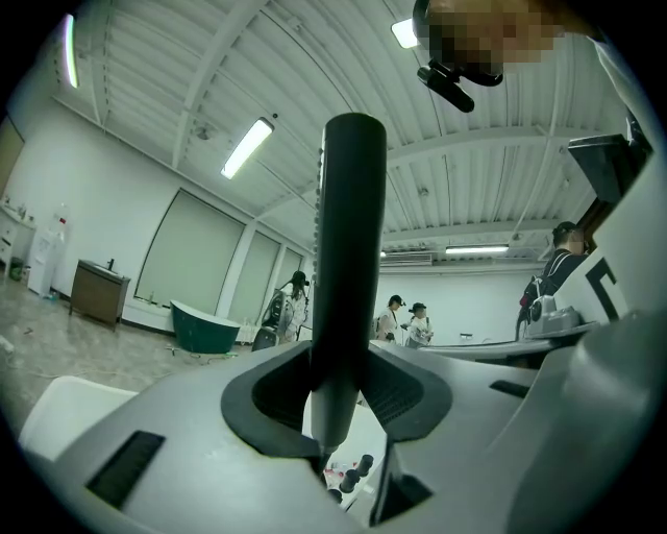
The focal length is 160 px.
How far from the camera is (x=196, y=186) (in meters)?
2.94

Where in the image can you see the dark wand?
(349, 262)

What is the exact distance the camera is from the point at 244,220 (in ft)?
13.41

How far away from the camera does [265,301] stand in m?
4.68

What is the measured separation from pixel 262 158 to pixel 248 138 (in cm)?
94.6

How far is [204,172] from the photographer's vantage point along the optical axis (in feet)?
9.12

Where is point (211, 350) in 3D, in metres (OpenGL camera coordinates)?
(-2.594, -1.806, -2.593)

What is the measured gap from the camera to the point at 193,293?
122.74 inches

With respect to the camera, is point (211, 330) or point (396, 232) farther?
point (396, 232)

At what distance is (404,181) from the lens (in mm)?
2572

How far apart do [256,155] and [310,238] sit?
323.1cm

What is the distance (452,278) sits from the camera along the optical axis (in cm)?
449.9

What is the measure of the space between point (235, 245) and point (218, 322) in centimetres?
216.8

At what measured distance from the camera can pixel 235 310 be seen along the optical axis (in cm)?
394.7

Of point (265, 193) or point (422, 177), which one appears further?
point (265, 193)

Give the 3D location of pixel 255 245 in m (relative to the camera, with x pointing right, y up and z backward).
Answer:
(-2.378, 0.610, -4.499)

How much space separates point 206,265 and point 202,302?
38.32 inches

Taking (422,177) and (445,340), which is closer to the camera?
(422,177)
